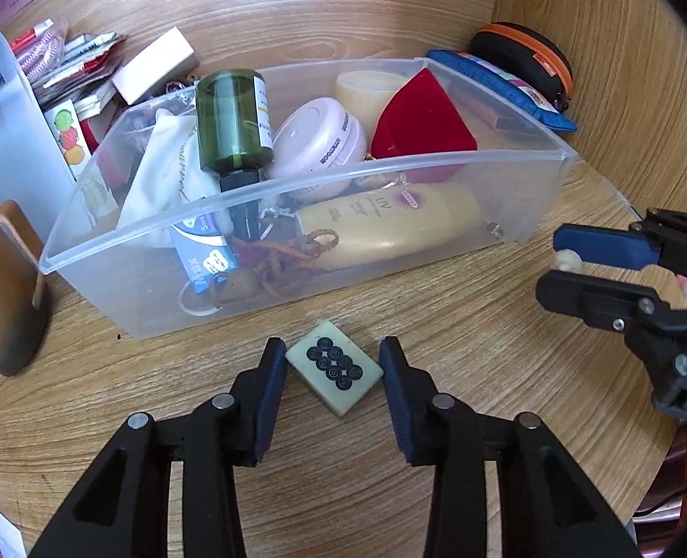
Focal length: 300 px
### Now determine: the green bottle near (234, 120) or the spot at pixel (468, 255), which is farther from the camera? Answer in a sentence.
Between the green bottle near (234, 120) and the spot at pixel (468, 255), the greater distance from the camera belongs to the spot at pixel (468, 255).

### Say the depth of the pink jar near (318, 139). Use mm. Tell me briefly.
The pink jar near (318, 139) sits 134 mm from the camera.

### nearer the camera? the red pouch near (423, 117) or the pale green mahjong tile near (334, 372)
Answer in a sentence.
Comparing the red pouch near (423, 117) and the pale green mahjong tile near (334, 372), the smaller distance from the camera belongs to the pale green mahjong tile.

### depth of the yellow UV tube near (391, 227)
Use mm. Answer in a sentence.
Relative to the camera, the yellow UV tube near (391, 227) sits at a depth of 122 mm.

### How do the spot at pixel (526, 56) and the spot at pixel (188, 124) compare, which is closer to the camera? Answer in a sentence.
Of the spot at pixel (526, 56) and the spot at pixel (188, 124), the shallower in depth is the spot at pixel (188, 124).

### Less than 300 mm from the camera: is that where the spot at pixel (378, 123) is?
yes

